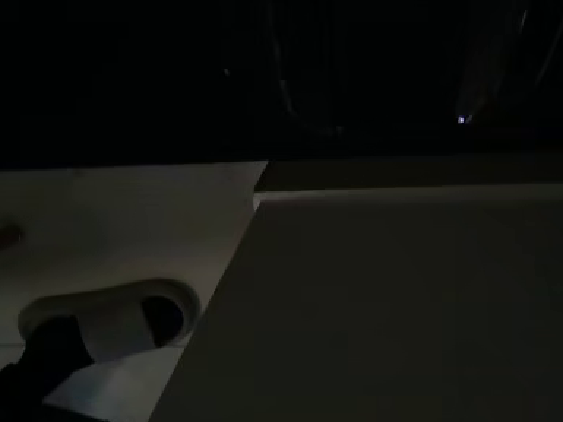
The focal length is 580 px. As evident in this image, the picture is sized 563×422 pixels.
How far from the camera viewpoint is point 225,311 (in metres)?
0.441

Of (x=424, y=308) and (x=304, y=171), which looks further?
(x=304, y=171)

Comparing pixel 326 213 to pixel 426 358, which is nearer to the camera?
pixel 426 358

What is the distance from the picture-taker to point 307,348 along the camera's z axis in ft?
1.286

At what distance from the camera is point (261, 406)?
0.349 meters

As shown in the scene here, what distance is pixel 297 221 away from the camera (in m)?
0.575

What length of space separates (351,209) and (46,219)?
467 mm

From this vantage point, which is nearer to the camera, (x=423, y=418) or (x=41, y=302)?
(x=423, y=418)

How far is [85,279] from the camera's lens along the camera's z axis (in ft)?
2.832

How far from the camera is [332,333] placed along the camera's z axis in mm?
402

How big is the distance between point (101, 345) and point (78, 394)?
190 millimetres

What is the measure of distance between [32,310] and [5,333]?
0.290 feet

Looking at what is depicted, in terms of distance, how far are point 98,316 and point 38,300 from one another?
4.79 inches

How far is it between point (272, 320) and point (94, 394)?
0.633m

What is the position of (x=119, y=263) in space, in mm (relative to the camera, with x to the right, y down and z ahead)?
(-223, 72, 842)

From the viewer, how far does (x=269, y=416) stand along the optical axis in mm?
341

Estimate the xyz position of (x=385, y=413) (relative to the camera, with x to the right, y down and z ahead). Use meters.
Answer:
(0.059, 0.116, 0.330)

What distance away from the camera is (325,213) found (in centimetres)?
58.5

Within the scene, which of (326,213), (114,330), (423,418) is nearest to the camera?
(423,418)

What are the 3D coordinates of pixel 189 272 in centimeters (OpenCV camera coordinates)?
(-12.5, 8.3, 82.1)

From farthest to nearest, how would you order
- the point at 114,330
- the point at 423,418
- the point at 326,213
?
the point at 114,330 → the point at 326,213 → the point at 423,418

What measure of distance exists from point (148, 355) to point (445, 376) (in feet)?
2.042

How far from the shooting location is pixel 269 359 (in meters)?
0.386
